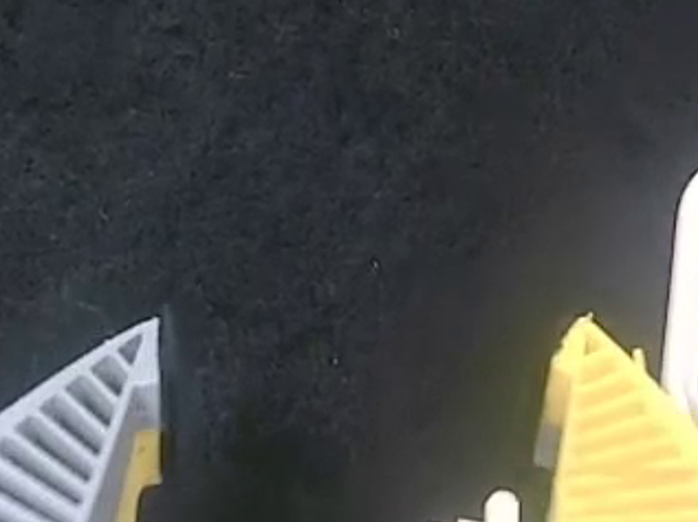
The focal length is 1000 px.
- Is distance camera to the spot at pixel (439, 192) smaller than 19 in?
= yes
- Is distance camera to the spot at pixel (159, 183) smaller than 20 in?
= yes
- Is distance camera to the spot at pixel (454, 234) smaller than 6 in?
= no
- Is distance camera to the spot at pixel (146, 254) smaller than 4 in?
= no
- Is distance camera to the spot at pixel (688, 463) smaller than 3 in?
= no
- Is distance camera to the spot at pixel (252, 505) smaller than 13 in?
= yes
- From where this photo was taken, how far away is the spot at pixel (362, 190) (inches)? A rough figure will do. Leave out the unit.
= 8
